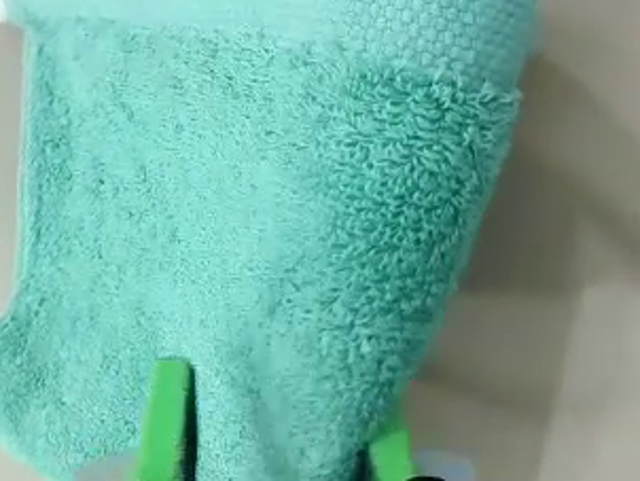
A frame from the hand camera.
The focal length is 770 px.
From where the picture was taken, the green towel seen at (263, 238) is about 6.9 inches away.
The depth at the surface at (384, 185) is 6.0 inches.
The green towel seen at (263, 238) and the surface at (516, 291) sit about 2.7 inches from each other.
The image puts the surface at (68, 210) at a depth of 8.7 inches.
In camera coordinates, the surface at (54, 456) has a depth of 8.9 inches.
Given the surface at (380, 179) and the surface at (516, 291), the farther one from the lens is the surface at (516, 291).
